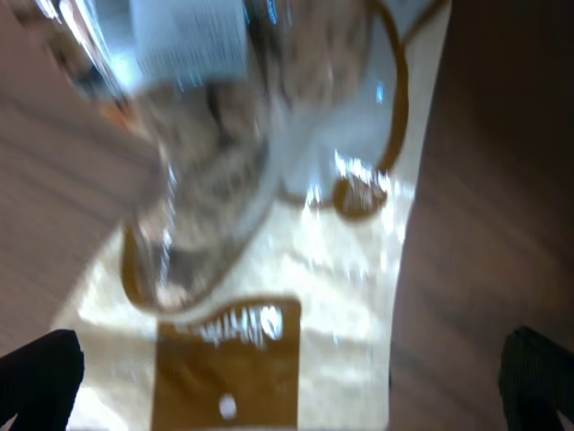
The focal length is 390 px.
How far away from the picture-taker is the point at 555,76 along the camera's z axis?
0.153 meters

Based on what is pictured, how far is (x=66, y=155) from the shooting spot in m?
0.180

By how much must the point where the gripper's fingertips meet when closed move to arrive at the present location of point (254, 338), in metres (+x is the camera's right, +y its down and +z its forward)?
(-0.010, 0.025, 0.091)

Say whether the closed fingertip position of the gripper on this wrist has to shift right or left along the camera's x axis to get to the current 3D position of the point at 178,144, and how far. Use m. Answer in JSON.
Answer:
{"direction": "left", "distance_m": 0.028}

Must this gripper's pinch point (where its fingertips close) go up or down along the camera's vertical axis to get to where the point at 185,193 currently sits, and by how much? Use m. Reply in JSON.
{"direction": "up", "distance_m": 0.042}

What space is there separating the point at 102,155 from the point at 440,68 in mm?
152

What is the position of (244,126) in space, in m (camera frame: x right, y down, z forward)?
(-0.015, -0.030, 0.132)

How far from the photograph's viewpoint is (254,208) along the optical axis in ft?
0.527

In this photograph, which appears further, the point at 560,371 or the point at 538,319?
the point at 538,319

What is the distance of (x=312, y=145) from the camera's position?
0.161m

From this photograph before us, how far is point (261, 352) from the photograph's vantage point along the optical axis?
18.7 centimetres

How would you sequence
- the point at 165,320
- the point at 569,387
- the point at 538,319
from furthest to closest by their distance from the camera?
the point at 538,319, the point at 165,320, the point at 569,387

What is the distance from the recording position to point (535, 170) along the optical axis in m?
0.164

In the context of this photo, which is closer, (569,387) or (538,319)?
(569,387)

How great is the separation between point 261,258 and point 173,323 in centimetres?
5.1

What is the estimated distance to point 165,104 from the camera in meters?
0.117

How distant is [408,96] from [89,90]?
0.118m

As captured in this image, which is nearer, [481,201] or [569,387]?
[569,387]

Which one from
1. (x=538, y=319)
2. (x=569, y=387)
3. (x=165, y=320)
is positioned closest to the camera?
(x=569, y=387)

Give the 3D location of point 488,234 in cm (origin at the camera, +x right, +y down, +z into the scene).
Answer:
(8.7, 0.8, 17.3)

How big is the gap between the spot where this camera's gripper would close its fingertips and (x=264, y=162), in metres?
0.080

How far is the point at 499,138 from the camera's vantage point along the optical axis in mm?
161

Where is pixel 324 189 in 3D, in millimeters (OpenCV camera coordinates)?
(16, -11, 169)

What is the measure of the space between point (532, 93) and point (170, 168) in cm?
14.1

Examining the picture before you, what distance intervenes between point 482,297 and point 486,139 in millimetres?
72

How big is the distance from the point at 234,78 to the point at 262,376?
137 mm

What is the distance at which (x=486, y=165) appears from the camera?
165mm
